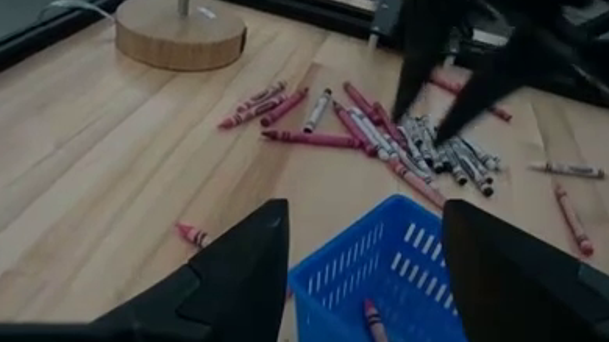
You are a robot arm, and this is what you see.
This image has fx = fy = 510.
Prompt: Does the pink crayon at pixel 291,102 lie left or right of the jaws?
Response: Left

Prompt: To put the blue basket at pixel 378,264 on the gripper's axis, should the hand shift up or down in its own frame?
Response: Down

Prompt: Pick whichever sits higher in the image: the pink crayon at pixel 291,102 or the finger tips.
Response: The pink crayon at pixel 291,102

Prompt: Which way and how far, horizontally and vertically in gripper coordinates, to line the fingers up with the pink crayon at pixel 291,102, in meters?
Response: Left 0.049m; down 0.086m

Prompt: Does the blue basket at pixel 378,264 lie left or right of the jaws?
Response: Right

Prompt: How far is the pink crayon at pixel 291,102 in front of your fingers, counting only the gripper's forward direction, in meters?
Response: 0.395m

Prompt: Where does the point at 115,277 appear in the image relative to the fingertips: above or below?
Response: Below

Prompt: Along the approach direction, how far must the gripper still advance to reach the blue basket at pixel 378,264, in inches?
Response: 7.5in

